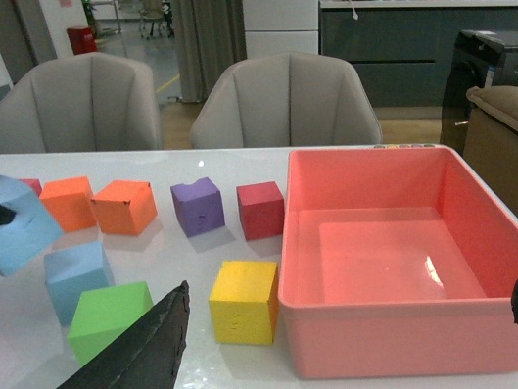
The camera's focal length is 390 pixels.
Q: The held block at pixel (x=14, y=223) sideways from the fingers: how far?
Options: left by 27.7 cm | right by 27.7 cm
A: left by 27.7 cm
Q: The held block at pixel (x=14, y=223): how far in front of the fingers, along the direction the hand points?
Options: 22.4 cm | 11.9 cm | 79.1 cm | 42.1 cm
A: 22.4 cm
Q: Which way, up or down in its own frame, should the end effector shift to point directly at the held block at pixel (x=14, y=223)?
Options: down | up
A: down
